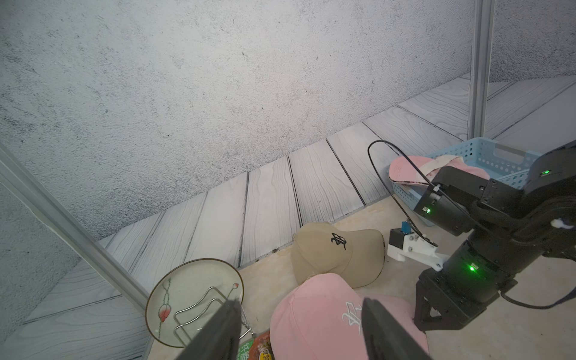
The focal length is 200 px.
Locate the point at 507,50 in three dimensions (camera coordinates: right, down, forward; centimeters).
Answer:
(57.7, -36.0, 54.9)

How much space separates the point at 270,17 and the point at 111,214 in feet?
1.991

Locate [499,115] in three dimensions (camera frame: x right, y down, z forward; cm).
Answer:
(60.4, -21.0, 59.5)

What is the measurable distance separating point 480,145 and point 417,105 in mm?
201

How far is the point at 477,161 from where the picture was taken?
0.593m

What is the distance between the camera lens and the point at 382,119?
1.985 ft

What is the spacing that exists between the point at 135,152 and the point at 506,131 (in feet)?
3.330

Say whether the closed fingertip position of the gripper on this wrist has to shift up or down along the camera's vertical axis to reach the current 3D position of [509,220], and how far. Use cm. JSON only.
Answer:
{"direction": "up", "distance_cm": 2.4}

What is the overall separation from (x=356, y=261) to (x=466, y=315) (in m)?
0.232

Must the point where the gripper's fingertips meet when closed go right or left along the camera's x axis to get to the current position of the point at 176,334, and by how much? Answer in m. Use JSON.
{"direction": "left", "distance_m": 0.200}

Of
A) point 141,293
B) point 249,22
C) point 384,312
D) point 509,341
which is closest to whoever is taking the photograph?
point 384,312

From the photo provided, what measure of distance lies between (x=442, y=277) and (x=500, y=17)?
0.705m

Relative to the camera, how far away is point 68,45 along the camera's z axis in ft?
1.303

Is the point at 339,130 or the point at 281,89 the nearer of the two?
the point at 281,89

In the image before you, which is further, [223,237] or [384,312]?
[223,237]

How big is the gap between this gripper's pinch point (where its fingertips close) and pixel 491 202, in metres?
0.241

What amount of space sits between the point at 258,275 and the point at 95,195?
1.483 ft

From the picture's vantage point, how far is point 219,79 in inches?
18.56

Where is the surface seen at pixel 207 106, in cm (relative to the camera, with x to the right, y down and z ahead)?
(-21.1, -19.2, 48.7)

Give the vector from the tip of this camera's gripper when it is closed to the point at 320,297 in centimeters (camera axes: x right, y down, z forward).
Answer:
(4.2, 11.1, 23.1)

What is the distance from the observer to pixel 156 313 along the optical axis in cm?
35.1

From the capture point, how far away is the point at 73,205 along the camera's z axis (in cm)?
50.7

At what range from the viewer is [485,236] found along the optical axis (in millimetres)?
225

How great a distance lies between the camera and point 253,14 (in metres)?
0.441

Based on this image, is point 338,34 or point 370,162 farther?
point 370,162

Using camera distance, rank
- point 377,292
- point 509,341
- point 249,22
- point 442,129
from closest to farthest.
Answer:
1. point 509,341
2. point 377,292
3. point 249,22
4. point 442,129

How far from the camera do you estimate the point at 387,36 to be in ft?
1.733
